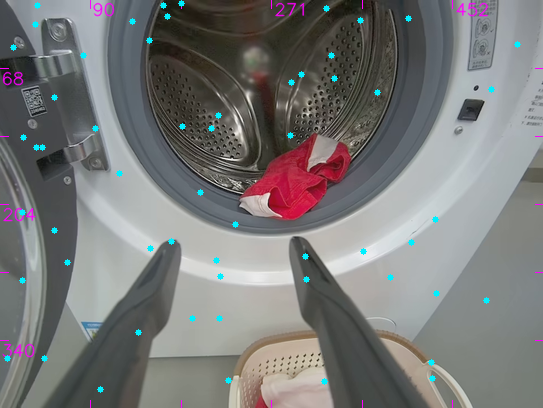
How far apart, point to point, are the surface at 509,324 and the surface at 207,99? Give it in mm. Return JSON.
{"value_mm": 759}

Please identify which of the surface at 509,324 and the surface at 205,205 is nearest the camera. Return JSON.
{"value": "surface at 205,205"}

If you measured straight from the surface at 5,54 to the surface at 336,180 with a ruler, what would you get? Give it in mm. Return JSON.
{"value_mm": 329}

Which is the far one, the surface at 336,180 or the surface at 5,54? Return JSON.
{"value": "surface at 336,180"}

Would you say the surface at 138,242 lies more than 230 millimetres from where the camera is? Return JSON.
{"value": true}

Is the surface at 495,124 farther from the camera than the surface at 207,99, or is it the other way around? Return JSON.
{"value": "surface at 207,99"}

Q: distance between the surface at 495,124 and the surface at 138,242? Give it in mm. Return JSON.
{"value_mm": 399}

